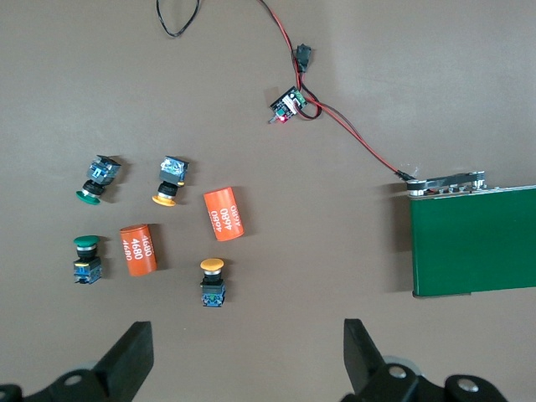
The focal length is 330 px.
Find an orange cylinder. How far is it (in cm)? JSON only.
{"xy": [136, 240], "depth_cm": 53.2}
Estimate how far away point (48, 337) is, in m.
0.614
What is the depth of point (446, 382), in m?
0.101
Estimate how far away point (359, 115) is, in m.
0.513
